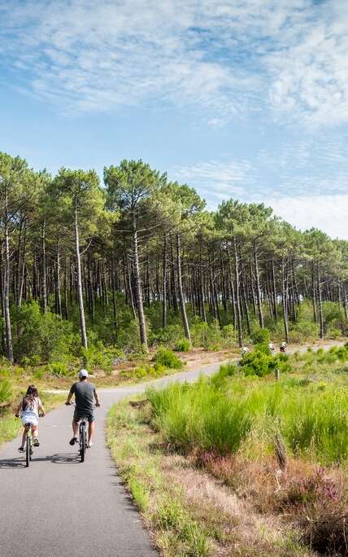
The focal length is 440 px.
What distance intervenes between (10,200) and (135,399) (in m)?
19.7

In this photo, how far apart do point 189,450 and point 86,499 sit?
119 inches

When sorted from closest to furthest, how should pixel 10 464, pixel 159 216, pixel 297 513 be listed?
pixel 297 513 → pixel 10 464 → pixel 159 216

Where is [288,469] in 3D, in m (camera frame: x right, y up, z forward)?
(1.79, -2.99, 6.95)

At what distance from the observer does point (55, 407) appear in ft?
56.9

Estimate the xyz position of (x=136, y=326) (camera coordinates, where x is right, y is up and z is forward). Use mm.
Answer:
(-3128, -4002, 36594)

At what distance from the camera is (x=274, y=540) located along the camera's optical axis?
4980 millimetres

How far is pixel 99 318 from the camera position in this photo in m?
43.9

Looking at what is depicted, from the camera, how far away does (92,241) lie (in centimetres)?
4366

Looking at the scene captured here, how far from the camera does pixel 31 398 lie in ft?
31.6

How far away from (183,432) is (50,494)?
3.52 m

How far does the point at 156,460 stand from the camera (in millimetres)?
8539

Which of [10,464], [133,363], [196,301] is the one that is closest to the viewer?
[10,464]

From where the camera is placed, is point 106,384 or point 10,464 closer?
point 10,464

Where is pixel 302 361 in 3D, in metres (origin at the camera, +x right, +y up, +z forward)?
(8.98, -5.79, 31.02)

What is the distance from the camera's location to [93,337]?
1359 inches

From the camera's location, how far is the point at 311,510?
5.72m

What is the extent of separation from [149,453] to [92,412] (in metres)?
1.52

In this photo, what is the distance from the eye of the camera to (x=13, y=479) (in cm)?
775

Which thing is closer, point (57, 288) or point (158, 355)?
point (158, 355)

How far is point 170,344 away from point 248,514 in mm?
33087

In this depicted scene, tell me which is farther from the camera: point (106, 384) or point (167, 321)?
point (167, 321)

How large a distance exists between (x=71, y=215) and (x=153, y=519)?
2806 cm
